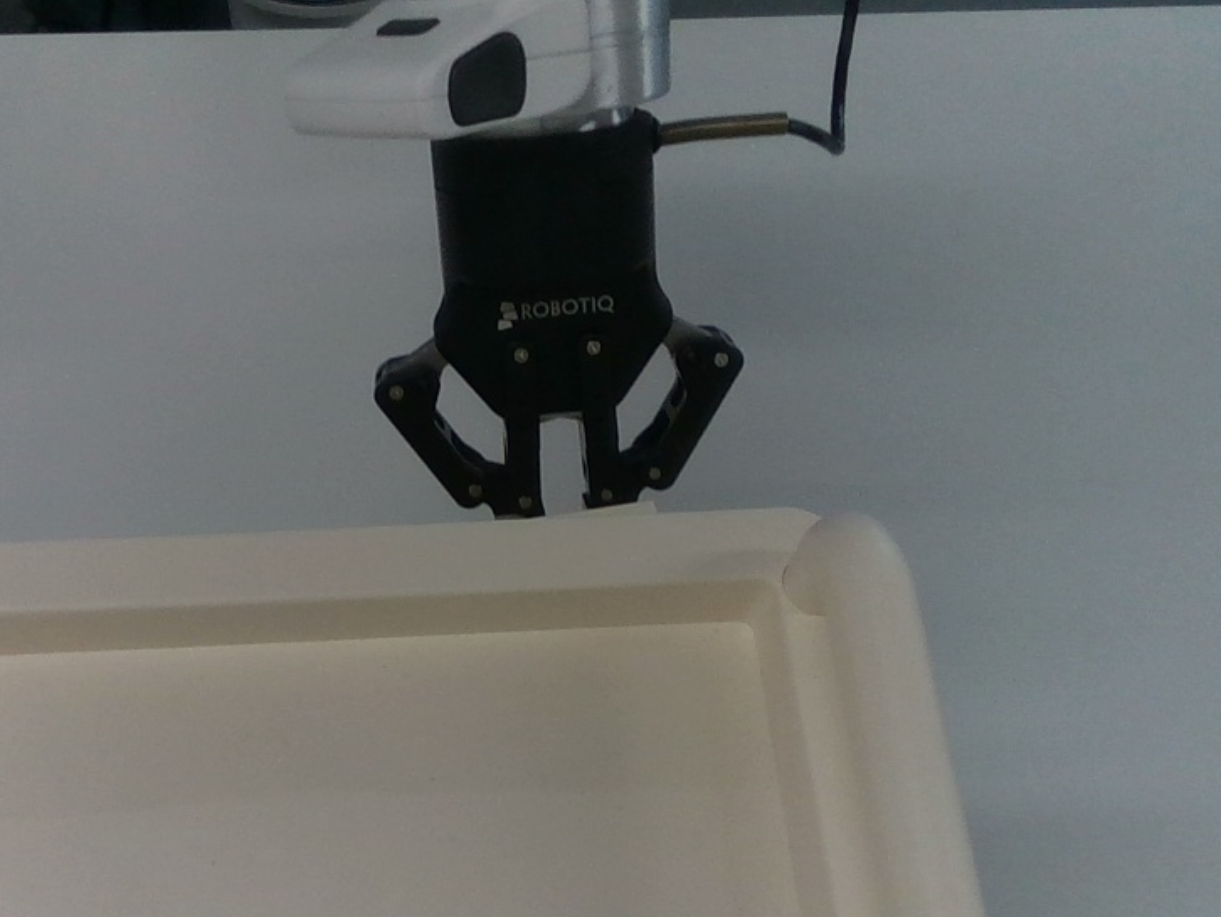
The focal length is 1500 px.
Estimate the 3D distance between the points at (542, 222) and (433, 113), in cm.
6.6
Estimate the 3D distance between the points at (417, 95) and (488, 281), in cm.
8.5
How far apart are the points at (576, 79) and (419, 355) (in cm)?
11.6
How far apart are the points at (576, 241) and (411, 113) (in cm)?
7.9
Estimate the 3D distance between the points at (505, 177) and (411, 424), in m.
0.097
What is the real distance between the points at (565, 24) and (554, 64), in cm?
1.2
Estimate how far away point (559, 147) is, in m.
0.473
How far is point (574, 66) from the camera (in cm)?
45.4
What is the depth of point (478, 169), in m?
0.483
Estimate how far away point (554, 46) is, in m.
0.449
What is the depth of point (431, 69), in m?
0.423
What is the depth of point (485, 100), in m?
0.440
